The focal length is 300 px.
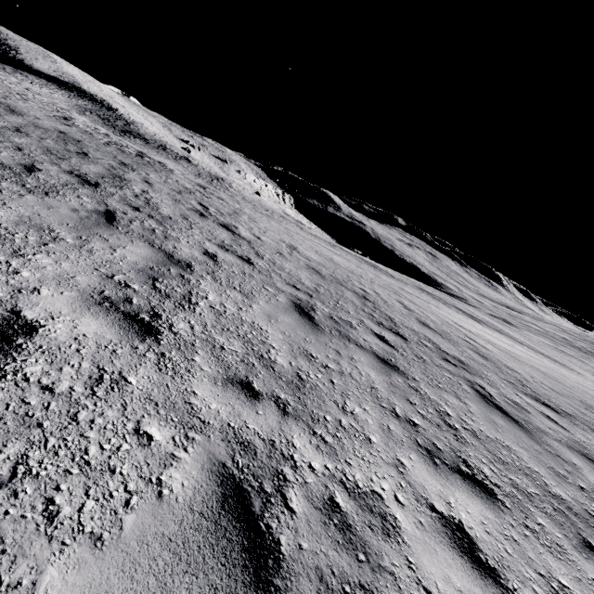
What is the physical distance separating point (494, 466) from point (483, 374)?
4124mm

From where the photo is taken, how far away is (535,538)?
2.94 meters

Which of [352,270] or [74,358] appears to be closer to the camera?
[74,358]

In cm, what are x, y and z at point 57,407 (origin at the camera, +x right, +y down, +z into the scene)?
(-161, 75, 200)

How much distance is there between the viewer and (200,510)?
1816 mm

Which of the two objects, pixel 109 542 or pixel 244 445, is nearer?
pixel 109 542

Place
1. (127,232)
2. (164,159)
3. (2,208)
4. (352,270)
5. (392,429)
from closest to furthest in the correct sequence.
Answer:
(392,429) → (2,208) → (127,232) → (352,270) → (164,159)

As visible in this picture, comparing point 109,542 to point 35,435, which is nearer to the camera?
point 109,542

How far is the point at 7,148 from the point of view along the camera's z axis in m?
6.69

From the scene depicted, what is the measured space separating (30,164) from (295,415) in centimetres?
775

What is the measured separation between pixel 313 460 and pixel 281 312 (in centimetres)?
297

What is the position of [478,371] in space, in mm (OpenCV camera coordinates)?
(4525, 1863, 7406)

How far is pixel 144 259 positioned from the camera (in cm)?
471

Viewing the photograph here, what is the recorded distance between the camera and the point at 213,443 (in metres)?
2.29

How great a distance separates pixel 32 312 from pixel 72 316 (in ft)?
0.99

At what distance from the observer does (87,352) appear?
8.39 feet

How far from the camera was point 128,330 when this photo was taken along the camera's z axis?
10.1 ft

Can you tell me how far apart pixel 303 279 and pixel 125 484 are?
6.45m

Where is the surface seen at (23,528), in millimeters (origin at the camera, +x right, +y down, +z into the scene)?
(-1287, 1090, 1398)

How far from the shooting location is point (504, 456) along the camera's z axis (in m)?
4.17

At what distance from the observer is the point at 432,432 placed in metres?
3.88

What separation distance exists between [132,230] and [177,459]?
4821 millimetres

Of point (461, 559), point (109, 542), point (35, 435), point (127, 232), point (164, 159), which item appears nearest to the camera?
point (109, 542)
